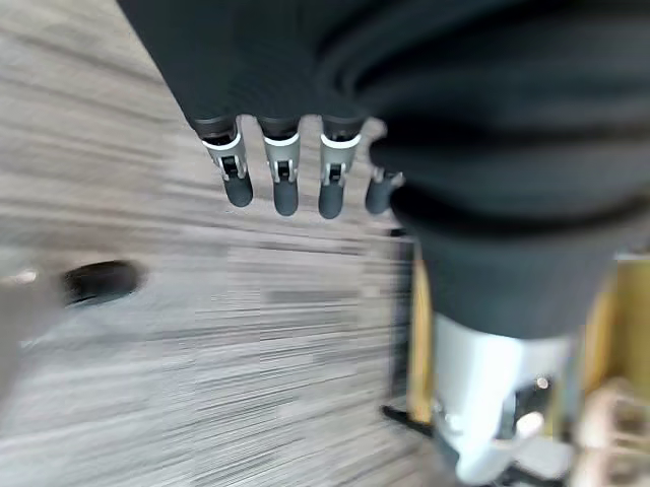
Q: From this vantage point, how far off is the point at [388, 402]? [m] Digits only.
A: 0.962
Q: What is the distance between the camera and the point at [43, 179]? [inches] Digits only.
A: 18.2
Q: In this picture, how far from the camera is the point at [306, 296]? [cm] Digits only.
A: 76.5
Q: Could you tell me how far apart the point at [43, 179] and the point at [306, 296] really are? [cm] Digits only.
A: 51.7
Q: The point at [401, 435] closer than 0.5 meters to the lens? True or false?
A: false
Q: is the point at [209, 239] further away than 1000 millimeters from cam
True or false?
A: false
